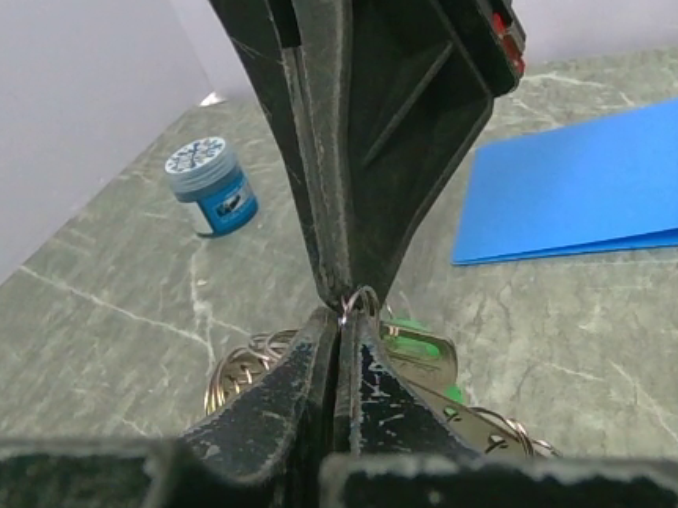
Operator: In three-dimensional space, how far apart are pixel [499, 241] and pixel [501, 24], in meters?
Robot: 0.298 m
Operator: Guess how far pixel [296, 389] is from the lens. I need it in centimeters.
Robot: 9.8 cm
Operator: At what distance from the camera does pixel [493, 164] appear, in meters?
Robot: 0.560 m
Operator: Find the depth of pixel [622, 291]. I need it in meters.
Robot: 0.408 m
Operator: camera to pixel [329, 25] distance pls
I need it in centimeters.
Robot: 16.1 cm
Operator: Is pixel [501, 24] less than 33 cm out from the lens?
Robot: Yes
